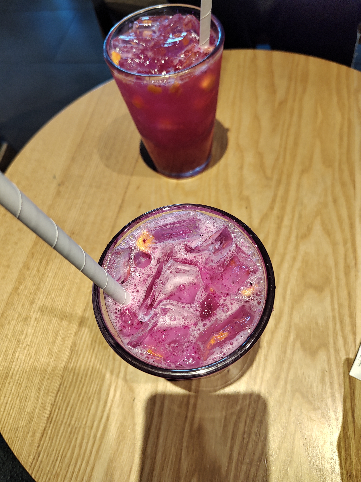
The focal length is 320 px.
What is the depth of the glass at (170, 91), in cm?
29.4
